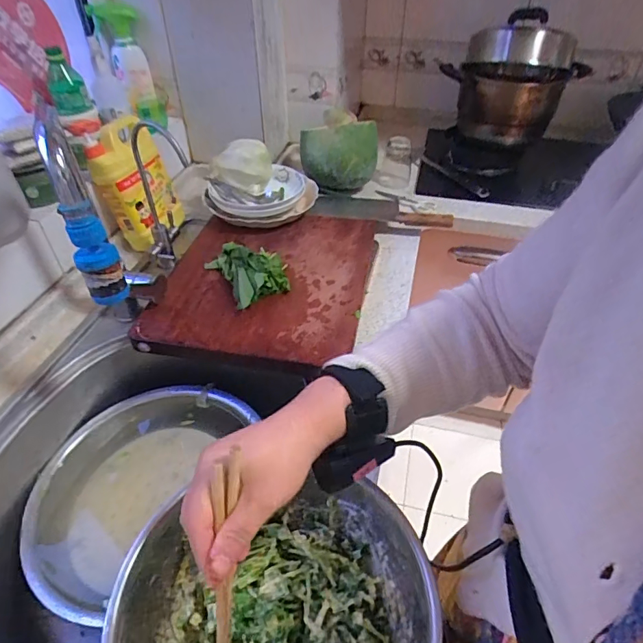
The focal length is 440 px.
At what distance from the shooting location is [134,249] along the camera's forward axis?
34.51 inches

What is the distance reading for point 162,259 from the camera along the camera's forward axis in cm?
82.1

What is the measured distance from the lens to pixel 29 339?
2.269ft

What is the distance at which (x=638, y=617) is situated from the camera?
194mm

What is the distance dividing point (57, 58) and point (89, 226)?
1.430 feet

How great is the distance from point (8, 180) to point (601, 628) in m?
0.798

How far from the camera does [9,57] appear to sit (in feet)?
2.261

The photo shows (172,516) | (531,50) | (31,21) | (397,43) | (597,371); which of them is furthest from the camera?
(397,43)

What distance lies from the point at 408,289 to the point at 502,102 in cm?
54.8

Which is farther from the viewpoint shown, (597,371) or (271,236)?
(271,236)

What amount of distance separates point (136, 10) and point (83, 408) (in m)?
0.697

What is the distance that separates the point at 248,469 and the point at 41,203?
639 millimetres

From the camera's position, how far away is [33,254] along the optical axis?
69.5cm

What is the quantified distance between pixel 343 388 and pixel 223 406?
1.487 feet

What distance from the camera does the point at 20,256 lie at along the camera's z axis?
0.679 metres

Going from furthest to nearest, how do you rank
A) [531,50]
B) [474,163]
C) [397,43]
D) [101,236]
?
1. [397,43]
2. [474,163]
3. [531,50]
4. [101,236]

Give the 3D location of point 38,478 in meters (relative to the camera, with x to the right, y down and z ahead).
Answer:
(-0.408, 0.227, 0.638)

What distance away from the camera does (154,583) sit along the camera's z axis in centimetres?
39.3

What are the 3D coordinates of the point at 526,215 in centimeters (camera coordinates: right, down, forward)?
(46.5, -24.1, 100.6)

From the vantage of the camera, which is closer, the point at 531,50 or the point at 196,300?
the point at 196,300

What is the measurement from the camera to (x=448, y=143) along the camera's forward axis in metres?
1.238

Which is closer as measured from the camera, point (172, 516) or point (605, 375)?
point (605, 375)

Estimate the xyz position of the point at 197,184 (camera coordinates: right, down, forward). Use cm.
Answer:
(-29.8, -33.0, 106.7)
